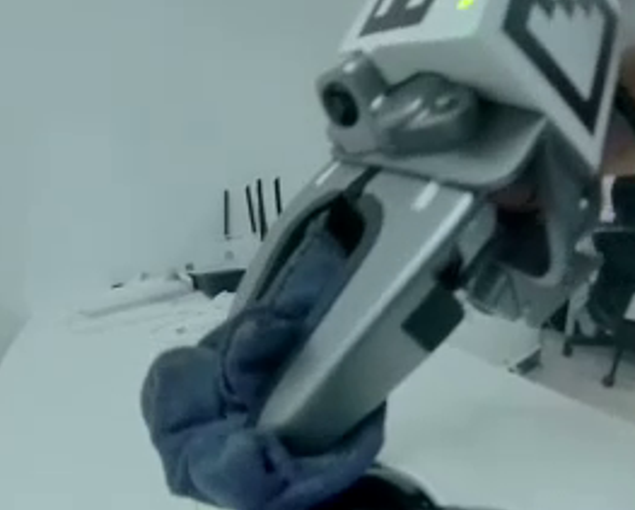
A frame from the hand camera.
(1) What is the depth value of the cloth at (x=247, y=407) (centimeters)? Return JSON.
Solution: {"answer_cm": 11.3}
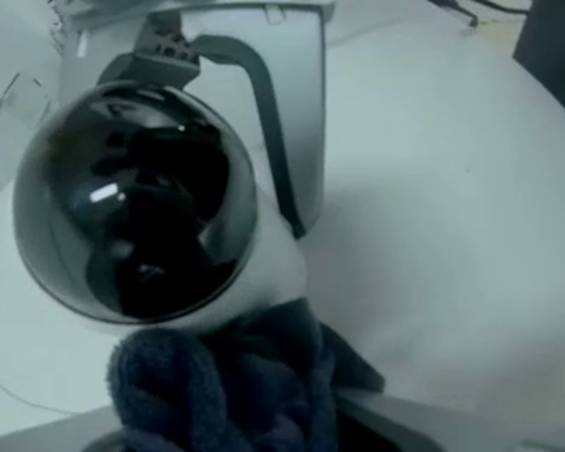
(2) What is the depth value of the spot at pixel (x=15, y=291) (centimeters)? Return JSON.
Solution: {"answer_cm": 16.3}
